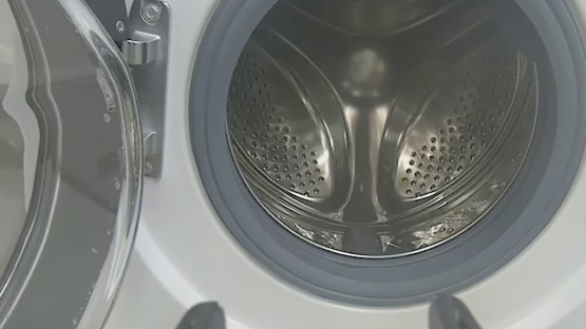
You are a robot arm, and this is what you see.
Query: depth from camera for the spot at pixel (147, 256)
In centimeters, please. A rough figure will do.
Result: 46 cm
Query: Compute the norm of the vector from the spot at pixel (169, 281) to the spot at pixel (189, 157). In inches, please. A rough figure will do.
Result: 5 in
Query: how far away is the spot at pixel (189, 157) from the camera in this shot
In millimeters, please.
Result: 434 mm
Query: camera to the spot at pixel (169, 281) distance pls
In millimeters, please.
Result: 476 mm
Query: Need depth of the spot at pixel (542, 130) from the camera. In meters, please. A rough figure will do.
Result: 0.43 m
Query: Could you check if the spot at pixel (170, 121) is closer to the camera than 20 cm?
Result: no
